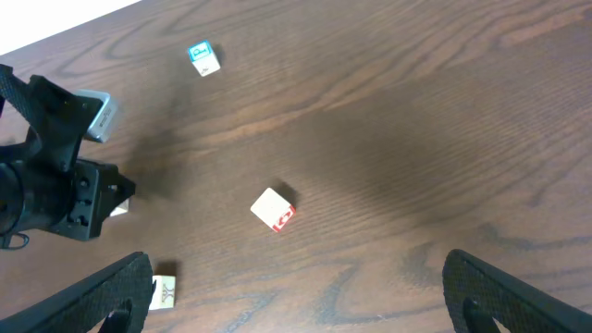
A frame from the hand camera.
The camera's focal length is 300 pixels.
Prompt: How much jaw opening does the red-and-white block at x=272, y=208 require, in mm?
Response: 38 millimetres.

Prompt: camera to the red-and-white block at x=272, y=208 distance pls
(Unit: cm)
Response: 30.0 centimetres.

